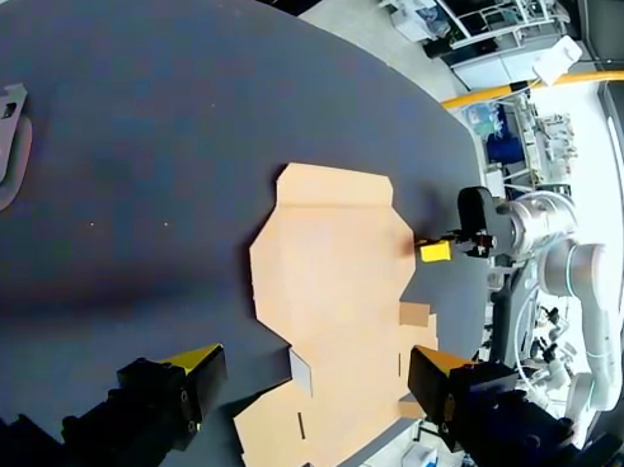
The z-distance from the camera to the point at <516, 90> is 65.3 centimeters.
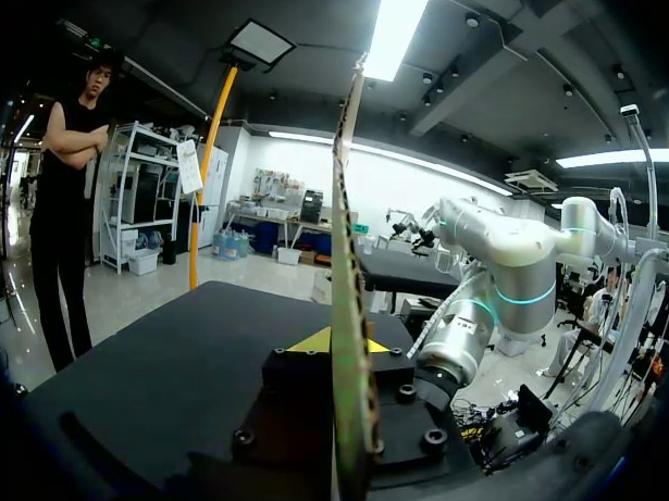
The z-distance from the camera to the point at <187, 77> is 232.5 centimeters.
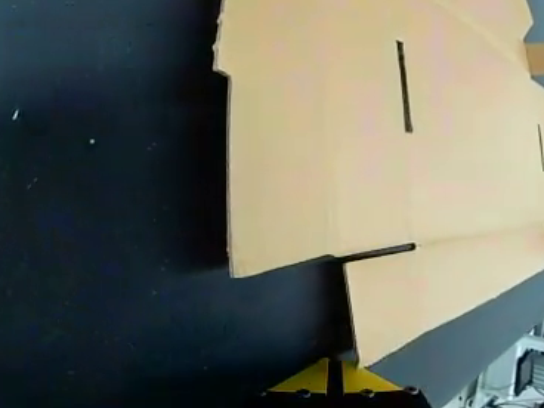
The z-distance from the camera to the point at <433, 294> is 11.9 centimeters.
